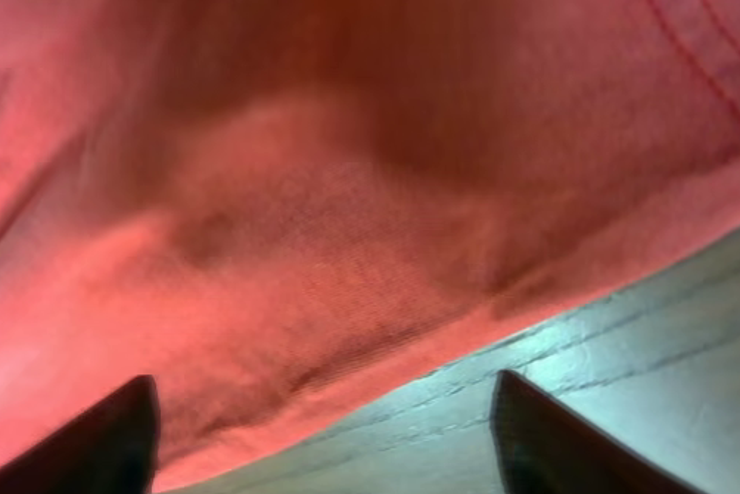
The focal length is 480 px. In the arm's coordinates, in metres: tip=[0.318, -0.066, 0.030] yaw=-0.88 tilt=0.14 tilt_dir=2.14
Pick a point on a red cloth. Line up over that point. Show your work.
Red cloth: at (248, 186)
Where the gripper would land: (343, 302)
Error right in the picture ≈ -0.024 m
Error up in the picture ≈ 0.033 m
Picture right, in the arm's axes = (cos(yaw), sin(yaw)) = (cos(-0.88), sin(-0.88)) = (0.637, -0.771)
Picture up, in the arm's axes = (-sin(yaw), cos(yaw)) = (0.771, 0.637)
Move = error right × picture right + error up × picture up = -0.024 × (0.637, -0.771) + 0.033 × (0.771, 0.637) = (0.010, 0.040) m
Goal = tip + move = (0.318, -0.066) + (0.010, 0.040) = (0.328, -0.026) m
Distance to move = √(0.010² + 0.040²) = 0.041 m
Already lined up (within 0.02 m)? 0.041 ≥ 0.02, so no
